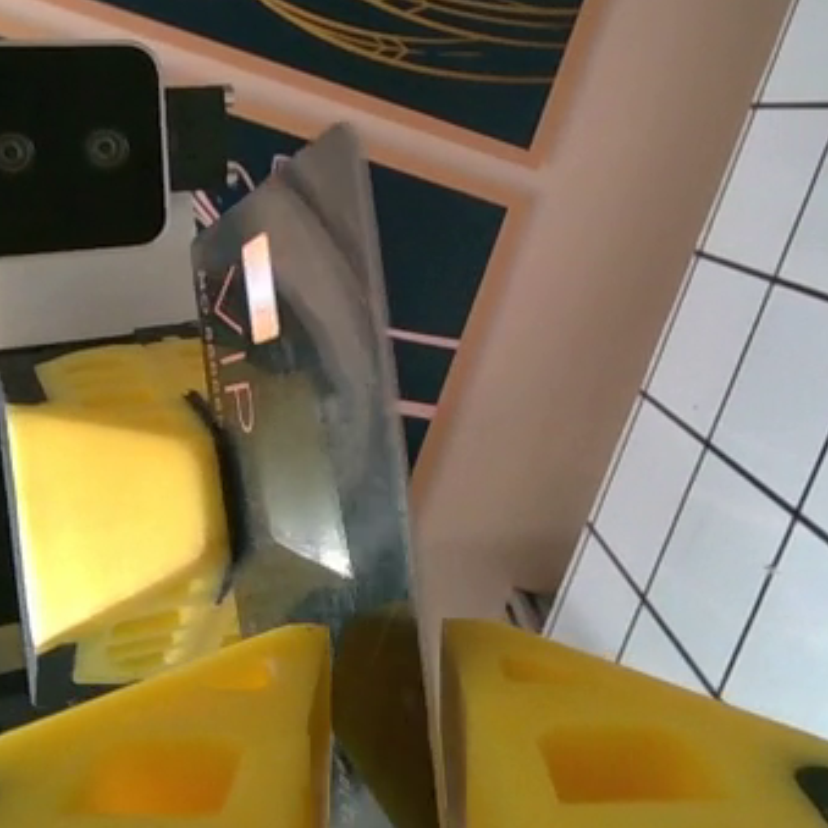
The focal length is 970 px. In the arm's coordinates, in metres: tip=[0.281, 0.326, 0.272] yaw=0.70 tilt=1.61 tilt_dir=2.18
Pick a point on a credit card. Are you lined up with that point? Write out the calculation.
Credit card: pixel (308, 379)
Spot straight below the gripper: (389, 671)
Gap right in the image ≈ 0.023 m (measured in the arm's xy plane; from this camera angle, the point appears left of the landing spot)
Gap up in the image ≈ 0.010 m
Image right, in the arm's axes = (cos(yaw), sin(yaw)) = (cos(0.70), sin(0.70)) = (0.765, 0.644)
Image up, in the arm's axes = (-sin(yaw), cos(yaw)) = (-0.644, 0.765)
Move = gap right × image right + gap up × image up = 0.023 × (0.765, 0.644) + 0.010 × (-0.644, 0.765) = (0.011, 0.022) m
Goal = tip + move = (0.281, 0.326) + (0.011, 0.022) = (0.292, 0.348) m
Distance to move = √(0.011² + 0.022²) = 0.025 m
Lined up (within 0.02 m)? 0.025 ≥ 0.02, so no
